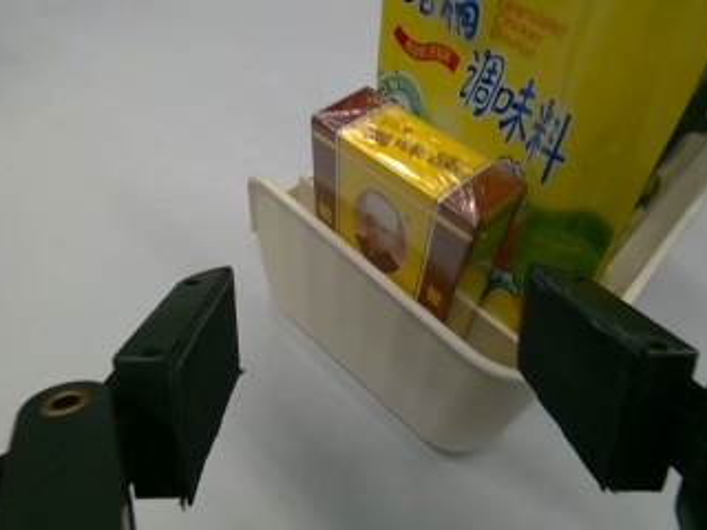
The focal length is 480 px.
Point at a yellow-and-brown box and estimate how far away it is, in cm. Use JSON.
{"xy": [416, 199], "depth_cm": 13.8}
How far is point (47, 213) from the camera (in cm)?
27.8
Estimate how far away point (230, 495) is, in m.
0.188
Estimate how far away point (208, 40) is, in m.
0.424
